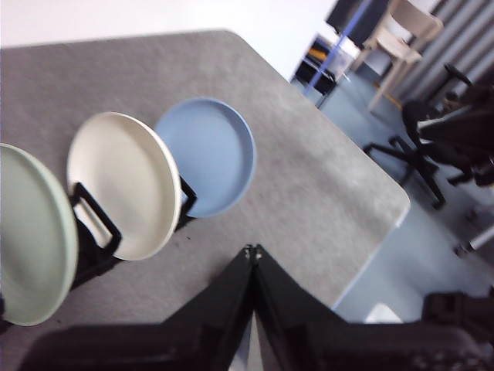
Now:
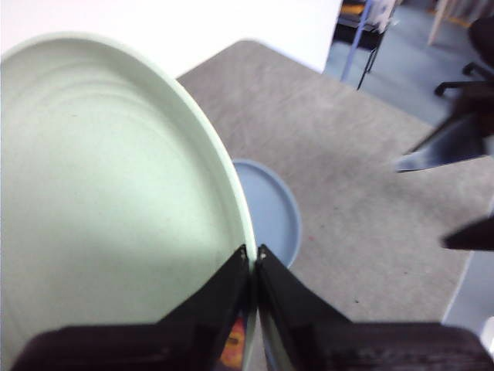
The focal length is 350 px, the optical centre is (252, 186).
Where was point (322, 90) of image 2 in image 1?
[284, 94]
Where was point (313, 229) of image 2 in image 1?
[253, 196]
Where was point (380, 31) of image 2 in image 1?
[335, 79]
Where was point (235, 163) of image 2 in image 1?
[209, 101]
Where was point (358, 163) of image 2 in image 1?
[301, 158]
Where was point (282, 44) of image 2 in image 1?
[256, 51]
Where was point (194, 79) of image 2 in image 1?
[174, 42]
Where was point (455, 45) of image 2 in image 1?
[387, 119]
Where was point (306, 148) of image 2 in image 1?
[262, 132]
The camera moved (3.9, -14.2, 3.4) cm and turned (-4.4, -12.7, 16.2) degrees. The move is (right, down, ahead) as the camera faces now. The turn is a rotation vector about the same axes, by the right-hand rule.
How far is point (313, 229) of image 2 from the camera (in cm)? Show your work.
Same point in image 1: (253, 196)
Lens distortion: small
With the camera's turn undone = (253, 196) rotated by (4.4, 12.7, -16.2) degrees = (330, 157)
Shift in y = 157 - 229 = -72 px
Pixels from centre = 157 - 186 = -29 px
Depth = (focal length * move down - pixels from centre * move ahead) / shift = (350 * (-14.2) - (-29) * 3.4) / (-72) = (-4970 - (-98.6)) / (-72) = -4871.4 / (-72) = 67.7 cm
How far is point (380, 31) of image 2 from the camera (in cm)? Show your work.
Same point in image 1: (335, 79)
Lens distortion: small
With the camera's turn undone = (335, 79) rotated by (4.4, 12.7, -16.2) degrees = (384, 7)
Shift in y = 7 - 31 = -24 px
Pixels from centre = 7 - 186 = -179 px
Depth = (focal length * move down - pixels from centre * move ahead) / shift = (350 * (-14.2) - (-179) * 3.4) / (-24) = (-4970 - (-608.6)) / (-24) = -4361.4 / (-24) = 181.7 cm
